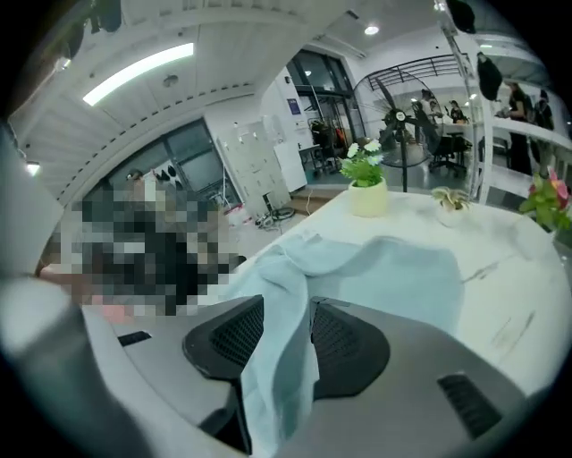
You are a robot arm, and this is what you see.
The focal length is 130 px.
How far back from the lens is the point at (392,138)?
The depth is 3.957 meters.
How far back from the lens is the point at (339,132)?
The depth is 3.436 meters.
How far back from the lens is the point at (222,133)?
The depth is 1.920 meters.
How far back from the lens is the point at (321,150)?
The depth is 3.092 meters.
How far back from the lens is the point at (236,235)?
The depth is 2.518 meters.
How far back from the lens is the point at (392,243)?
The depth is 0.218 meters.
